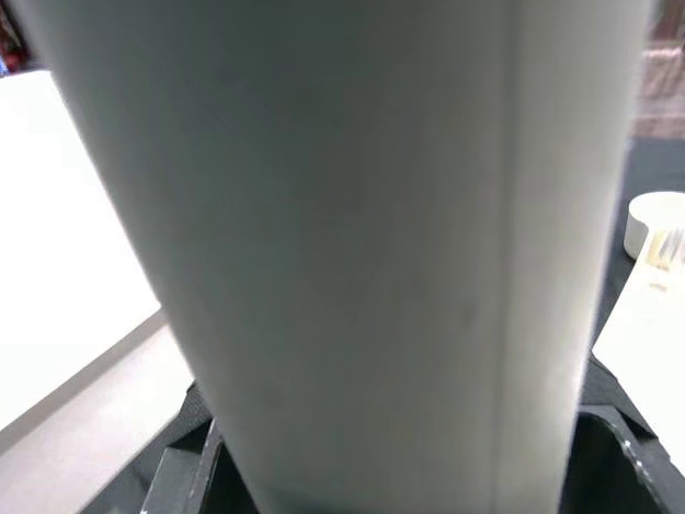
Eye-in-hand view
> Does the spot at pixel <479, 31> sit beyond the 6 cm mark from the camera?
no
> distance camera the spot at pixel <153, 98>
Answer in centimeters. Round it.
4 cm
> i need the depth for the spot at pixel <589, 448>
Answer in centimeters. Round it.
6 cm
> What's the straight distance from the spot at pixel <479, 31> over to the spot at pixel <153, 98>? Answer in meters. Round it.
0.03 m
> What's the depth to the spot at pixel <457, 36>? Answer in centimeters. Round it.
3 cm
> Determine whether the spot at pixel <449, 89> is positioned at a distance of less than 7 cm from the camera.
yes
